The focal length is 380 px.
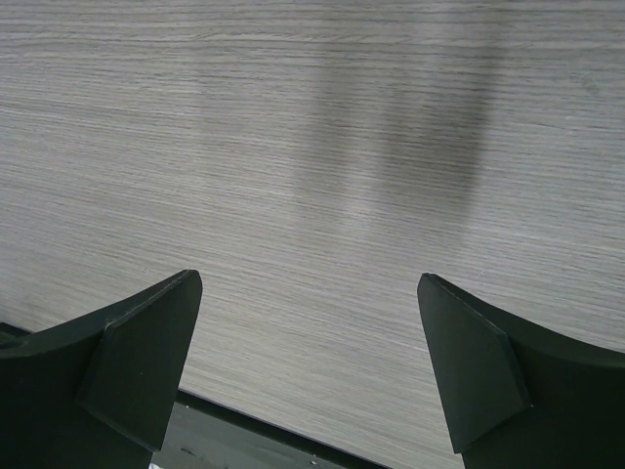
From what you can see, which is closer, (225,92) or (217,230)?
(225,92)

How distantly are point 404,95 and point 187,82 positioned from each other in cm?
12.5

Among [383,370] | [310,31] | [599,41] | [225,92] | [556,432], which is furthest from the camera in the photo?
[383,370]

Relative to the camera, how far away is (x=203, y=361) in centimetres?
31.2

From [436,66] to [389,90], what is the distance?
0.076 ft

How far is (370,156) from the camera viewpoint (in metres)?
0.20

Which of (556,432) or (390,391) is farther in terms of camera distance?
(390,391)

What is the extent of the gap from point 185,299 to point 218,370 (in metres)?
0.20

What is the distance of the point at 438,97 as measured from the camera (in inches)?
7.02

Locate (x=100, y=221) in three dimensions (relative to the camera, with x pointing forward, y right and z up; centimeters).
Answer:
(29.2, -16.5, 1.0)

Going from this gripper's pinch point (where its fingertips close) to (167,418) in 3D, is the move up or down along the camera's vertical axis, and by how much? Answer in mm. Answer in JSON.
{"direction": "down", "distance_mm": 40}

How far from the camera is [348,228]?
0.22 m

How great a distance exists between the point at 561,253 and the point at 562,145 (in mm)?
53

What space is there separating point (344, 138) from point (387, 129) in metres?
0.02

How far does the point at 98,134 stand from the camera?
0.26 m

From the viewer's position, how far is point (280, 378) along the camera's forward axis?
28.8 centimetres

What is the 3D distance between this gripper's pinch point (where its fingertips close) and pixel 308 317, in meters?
0.11

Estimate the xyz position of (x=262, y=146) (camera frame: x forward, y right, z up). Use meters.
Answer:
(0.220, -0.030, 0.051)

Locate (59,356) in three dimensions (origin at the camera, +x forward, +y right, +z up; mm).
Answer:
(68, -46, -22)

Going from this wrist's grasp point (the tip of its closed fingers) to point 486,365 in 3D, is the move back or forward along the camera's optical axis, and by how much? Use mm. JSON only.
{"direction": "back", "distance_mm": 59}

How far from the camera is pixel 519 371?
0.252 feet

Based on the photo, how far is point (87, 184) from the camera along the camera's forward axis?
11.08 inches

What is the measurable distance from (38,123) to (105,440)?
0.28 meters

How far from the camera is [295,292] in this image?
25.2cm

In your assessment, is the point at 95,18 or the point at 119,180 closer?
the point at 95,18

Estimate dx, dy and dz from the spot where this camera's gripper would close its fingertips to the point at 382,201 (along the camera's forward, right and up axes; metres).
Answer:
(0.058, 0.040, 0.035)

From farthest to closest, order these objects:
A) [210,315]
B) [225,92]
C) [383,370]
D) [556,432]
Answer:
1. [210,315]
2. [383,370]
3. [225,92]
4. [556,432]
